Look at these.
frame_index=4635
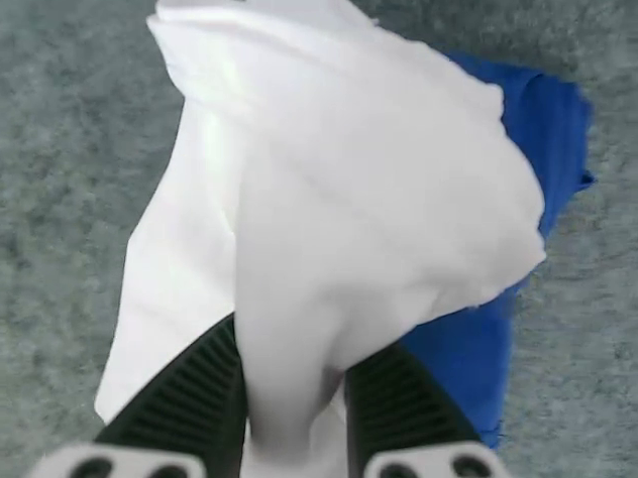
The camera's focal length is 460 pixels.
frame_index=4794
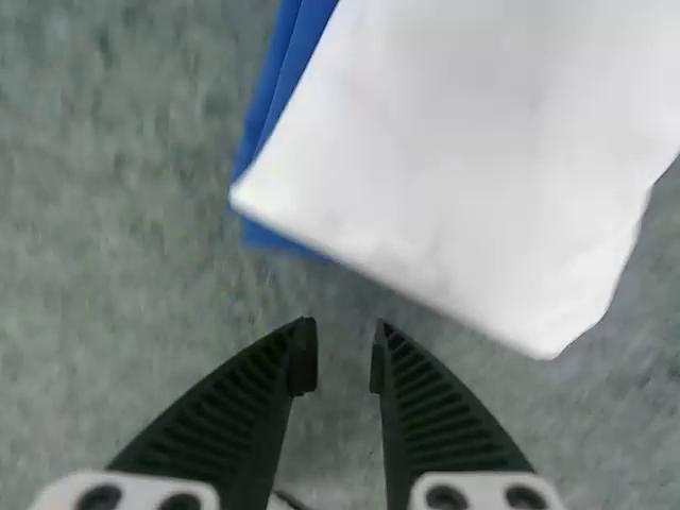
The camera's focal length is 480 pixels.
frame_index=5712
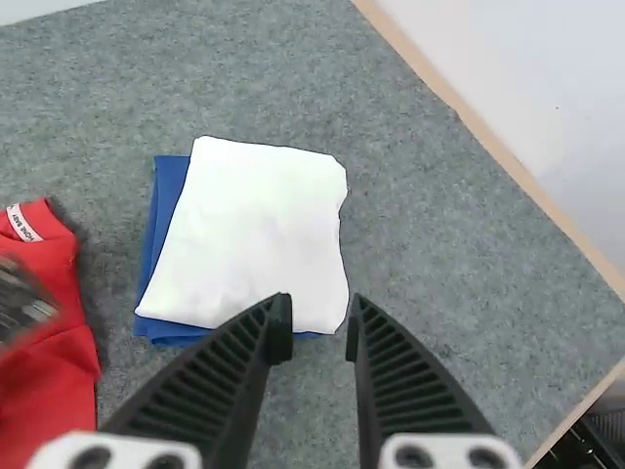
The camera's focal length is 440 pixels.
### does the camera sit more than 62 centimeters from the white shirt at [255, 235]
No

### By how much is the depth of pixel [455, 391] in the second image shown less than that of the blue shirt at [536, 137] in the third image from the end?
5.9 centimeters

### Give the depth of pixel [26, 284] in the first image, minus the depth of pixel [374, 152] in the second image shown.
4.5 centimeters

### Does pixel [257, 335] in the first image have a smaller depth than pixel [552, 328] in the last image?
Yes

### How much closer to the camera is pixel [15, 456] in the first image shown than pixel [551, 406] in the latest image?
12.6 centimeters

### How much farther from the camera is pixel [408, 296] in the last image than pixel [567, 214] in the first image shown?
15.4 centimeters

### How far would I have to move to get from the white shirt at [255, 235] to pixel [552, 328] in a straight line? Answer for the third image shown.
26.1 centimeters

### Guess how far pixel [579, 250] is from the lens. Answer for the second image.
16.6 centimeters

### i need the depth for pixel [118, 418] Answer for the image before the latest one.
26.5 centimeters

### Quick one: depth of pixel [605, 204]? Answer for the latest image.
39.1 centimeters

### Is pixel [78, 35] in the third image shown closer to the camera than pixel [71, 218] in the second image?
No

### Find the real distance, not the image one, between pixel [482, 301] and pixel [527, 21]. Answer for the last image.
22.9 centimeters

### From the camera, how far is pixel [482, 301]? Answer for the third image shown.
36.6 centimeters

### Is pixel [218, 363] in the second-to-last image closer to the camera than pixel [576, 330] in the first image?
No

